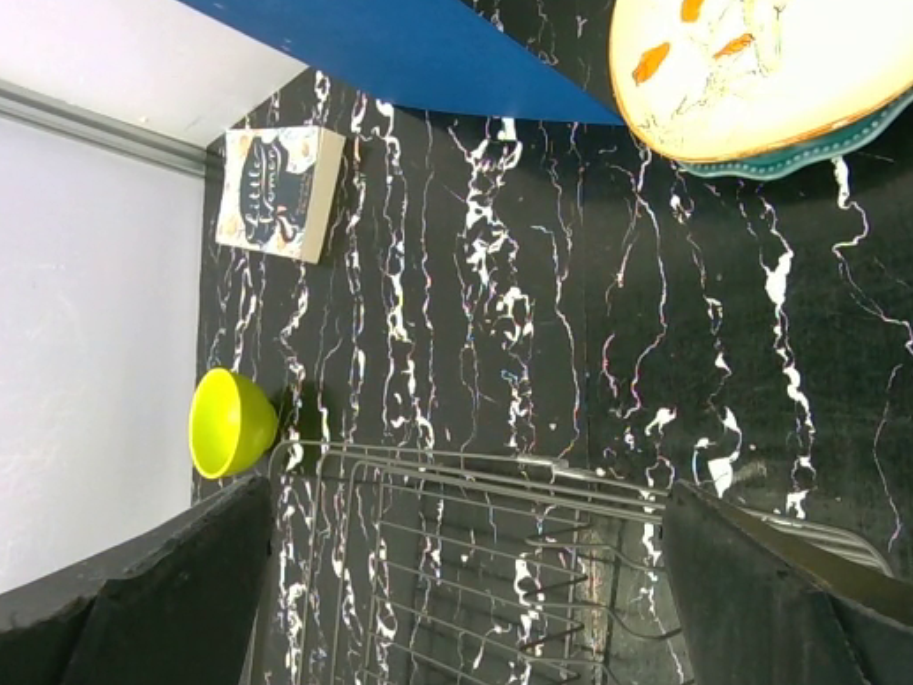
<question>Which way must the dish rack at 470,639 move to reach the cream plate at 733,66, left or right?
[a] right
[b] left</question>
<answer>[a]</answer>
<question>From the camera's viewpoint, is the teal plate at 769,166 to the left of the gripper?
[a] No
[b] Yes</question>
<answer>[a]</answer>
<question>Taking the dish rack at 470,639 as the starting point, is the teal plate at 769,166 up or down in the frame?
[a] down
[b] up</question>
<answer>[b]</answer>
